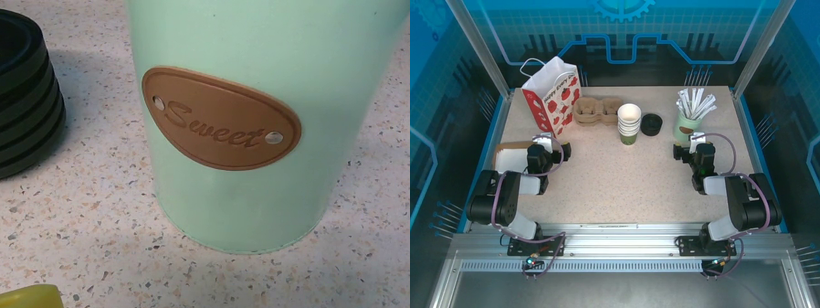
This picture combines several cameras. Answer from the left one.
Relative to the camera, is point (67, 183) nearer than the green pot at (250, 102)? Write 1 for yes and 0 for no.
0
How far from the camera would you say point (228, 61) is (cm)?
about 10.2 cm
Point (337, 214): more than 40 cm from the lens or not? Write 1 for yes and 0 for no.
0
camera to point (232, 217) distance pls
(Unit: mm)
about 157 mm
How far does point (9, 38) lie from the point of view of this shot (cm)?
about 21.3 cm
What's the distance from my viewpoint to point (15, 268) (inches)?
about 7.0 in
